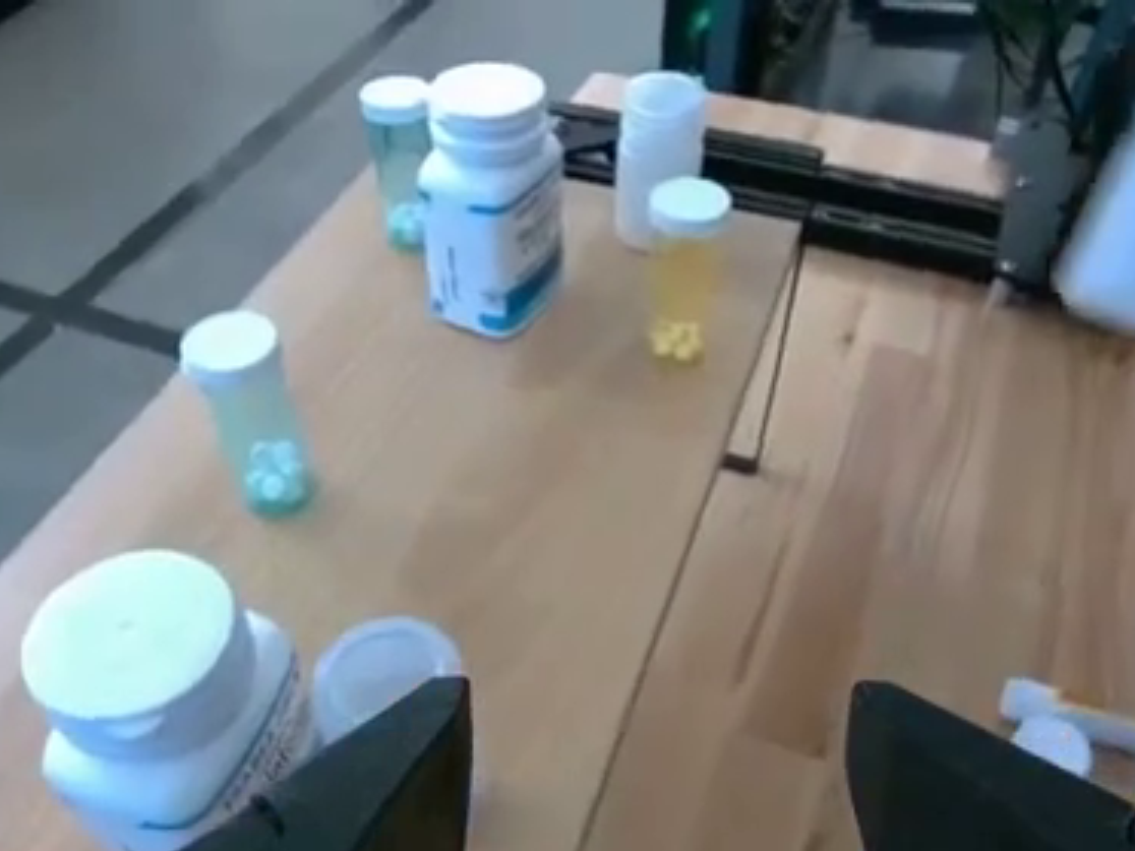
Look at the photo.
If something is placed just left of the yellow vial in the picture, is it on the side of the yellow vial that faces the white-lidded jar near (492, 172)?
(A) yes (B) no
=> (A)
Suppose a light puff of air blows the yellow vial slightly toward the camera's left. Do the yellow vial and the white-lidded jar end up closer together or further apart?
(A) closer together (B) further apart
=> (A)
